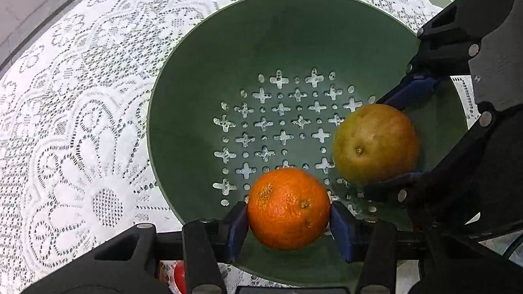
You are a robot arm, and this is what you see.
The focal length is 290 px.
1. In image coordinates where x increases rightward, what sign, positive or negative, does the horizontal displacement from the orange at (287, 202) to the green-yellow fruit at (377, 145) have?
Positive.
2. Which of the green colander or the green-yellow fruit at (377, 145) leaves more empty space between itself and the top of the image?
The green-yellow fruit.
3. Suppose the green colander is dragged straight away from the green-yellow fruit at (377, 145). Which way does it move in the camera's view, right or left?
Left.
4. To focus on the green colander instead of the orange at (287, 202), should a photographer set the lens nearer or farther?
Farther.
